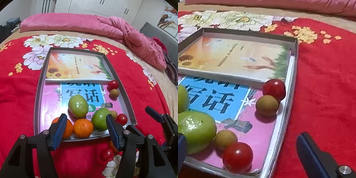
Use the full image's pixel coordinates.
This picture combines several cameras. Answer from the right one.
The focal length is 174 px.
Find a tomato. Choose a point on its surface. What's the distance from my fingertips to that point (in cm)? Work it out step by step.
Where the fingertips would meet: pixel (244, 136), depth ≈ 12.9 cm
Tomato: pixel (237, 157), depth ≈ 14.5 cm
Forward = object depth - fingertip depth = 14.5 - 12.9 = 1.6 cm
Right of the fingertips ≈ -0.6 cm
Down from the fingertips ≈ 2.4 cm
Total distance = √(forward² + right² + down²) = √(1.6² + (-0.6)² + 2.4²) = 2.9 cm
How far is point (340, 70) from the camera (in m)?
0.276
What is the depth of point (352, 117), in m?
0.198
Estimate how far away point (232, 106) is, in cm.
22.9
